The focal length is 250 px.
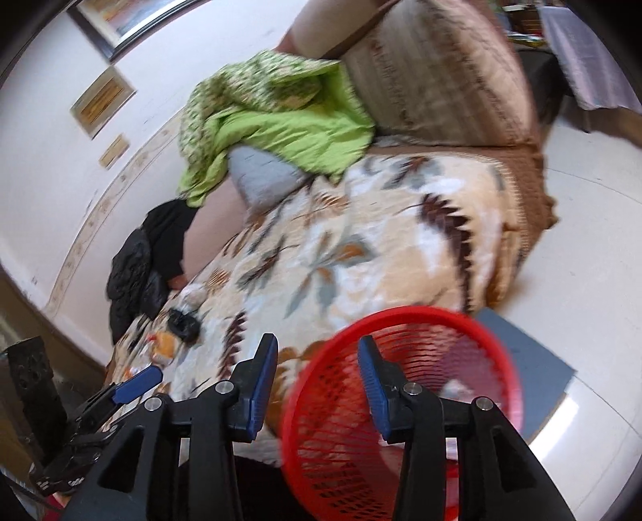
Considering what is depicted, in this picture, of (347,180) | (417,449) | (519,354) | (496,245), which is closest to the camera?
(417,449)

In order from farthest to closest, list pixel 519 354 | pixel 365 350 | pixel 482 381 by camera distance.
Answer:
pixel 519 354 → pixel 482 381 → pixel 365 350

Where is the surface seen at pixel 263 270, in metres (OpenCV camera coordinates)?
(-0.109, -0.014, 0.493)

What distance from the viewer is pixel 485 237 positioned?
0.917 feet

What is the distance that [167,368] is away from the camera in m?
0.473

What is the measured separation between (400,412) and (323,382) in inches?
7.49

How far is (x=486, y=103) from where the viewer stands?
24.2 cm

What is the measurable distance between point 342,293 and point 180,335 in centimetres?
36.7

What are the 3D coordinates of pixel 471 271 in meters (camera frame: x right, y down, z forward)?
(0.208, -0.007, 0.285)

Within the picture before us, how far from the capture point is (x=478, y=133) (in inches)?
11.83

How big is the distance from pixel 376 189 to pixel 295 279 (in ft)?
0.737

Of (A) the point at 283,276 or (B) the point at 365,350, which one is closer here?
(B) the point at 365,350

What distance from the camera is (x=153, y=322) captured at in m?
0.765

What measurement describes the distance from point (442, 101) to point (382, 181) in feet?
0.677

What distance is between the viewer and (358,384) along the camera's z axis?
261 millimetres

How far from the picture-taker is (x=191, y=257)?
851mm

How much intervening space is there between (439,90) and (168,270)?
39.73 inches

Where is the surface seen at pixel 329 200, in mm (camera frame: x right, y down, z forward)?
(27, -163, 508)

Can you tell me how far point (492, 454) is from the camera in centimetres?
4.3

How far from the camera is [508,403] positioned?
0.115m

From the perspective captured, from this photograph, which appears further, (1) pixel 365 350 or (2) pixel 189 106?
(2) pixel 189 106

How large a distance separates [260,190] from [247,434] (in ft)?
2.390

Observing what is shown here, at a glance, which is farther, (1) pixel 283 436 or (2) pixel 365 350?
(1) pixel 283 436
